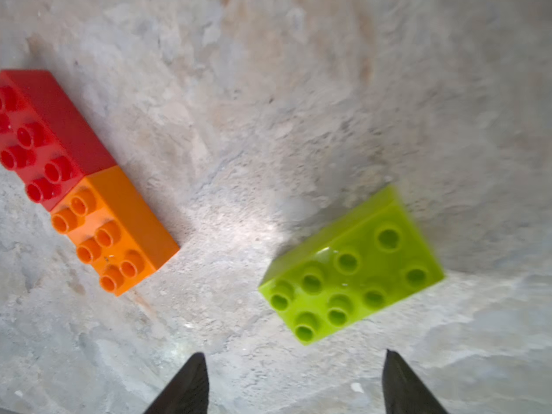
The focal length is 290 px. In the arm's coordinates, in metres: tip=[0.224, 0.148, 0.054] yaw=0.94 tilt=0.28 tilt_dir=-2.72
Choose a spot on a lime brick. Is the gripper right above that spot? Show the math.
Lime brick: at (352, 266)
Going straight down, the gripper lands at: (306, 318)
Gap right in the picture: about 0.015 m
Gap up in the picture: about 0.023 m
Picture right, in the arm's axes = (cos(yaw), sin(yaw)) = (cos(0.94), sin(0.94)) = (0.590, 0.808)
Picture up, in the arm's axes = (-sin(yaw), cos(yaw)) = (-0.808, 0.590)
Move = gap right * picture right + gap up * picture up = 0.015 * (0.590, 0.808) + 0.023 * (-0.808, 0.590) = (-0.010, 0.026) m
Goal = tip + move = (0.224, 0.148) + (-0.010, 0.026) = (0.214, 0.174) m
Length of the move = sqrt((-0.010)^2 + 0.026^2) = 0.028 m
Lined up (within 0.02 m)? 0.028 >= 0.02, so no
